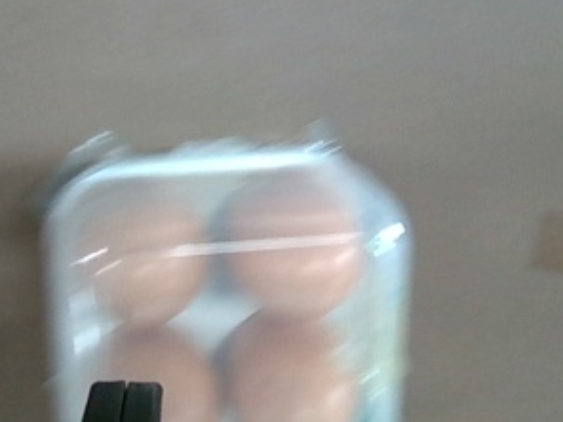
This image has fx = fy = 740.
Input: Tell me if the surface at [375, 38] is beyond 70 centimetres from the camera.
Output: Nope
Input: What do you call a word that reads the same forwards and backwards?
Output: A palindrome
Input: The box seen at [225, 310] — depth?
Output: 23.7 centimetres
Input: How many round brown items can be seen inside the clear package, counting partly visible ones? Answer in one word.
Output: Four
Input: how far away is the surface at [8, 322] from the camera in this shot
Output: 25.4 centimetres
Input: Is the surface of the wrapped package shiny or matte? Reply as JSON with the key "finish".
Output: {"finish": "shiny"}
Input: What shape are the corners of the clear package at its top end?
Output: Rounded
Input: Depth of the surface at [373, 236] from the viewer?
Output: 28.4 centimetres
